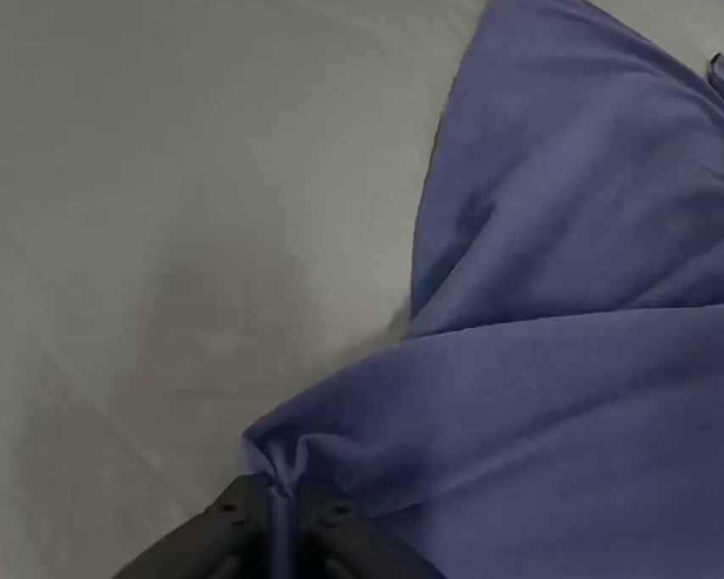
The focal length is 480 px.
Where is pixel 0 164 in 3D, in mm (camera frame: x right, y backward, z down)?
(-137, -145, -49)

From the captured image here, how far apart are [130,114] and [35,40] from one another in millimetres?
89

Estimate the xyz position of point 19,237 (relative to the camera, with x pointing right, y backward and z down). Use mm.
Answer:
(-118, -138, -18)

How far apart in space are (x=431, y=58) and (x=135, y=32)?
5.87 inches

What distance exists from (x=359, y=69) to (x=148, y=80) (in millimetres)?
96

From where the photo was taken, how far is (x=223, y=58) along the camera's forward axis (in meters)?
0.19

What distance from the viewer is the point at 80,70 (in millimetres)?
173

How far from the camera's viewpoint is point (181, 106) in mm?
175

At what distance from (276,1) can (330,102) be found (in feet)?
0.29

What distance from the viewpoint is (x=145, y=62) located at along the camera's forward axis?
183mm

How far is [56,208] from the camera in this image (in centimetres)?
14.4

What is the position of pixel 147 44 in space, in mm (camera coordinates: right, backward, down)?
(-97, -190, -116)

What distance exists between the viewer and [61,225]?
143 millimetres

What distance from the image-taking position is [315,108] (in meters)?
0.19

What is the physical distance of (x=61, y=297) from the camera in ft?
0.44

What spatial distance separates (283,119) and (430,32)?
0.12m

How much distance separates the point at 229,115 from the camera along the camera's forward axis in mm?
178

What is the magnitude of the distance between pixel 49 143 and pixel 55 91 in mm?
33
